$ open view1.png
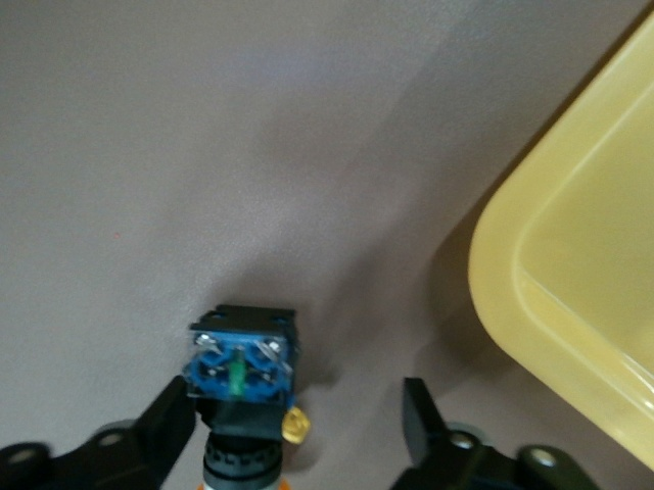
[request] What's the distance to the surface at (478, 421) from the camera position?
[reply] 15.9 centimetres
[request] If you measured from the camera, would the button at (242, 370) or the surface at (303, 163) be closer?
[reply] the button at (242, 370)
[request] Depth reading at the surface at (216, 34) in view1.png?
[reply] 14.5 centimetres
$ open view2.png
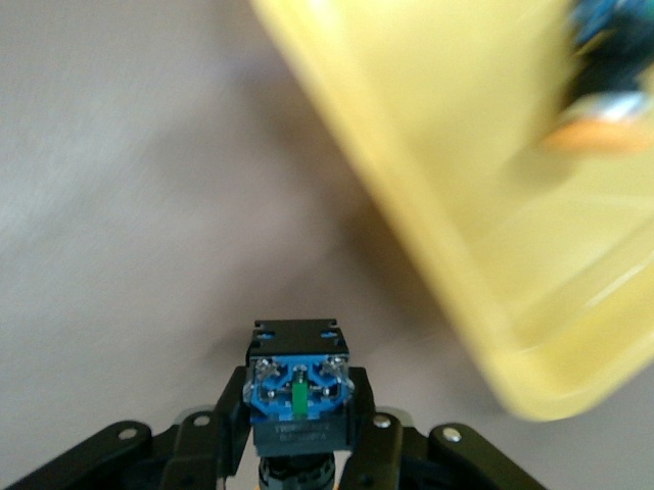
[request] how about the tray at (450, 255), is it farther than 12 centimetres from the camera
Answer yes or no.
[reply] yes
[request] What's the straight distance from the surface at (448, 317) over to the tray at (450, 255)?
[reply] 3.8 centimetres
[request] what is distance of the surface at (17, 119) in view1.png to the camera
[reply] 15.6 centimetres
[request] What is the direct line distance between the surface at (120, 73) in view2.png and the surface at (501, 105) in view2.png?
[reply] 16.2 centimetres
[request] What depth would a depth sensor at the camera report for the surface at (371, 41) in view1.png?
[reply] 14.1 centimetres
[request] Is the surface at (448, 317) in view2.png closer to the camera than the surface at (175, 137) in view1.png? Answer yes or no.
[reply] no
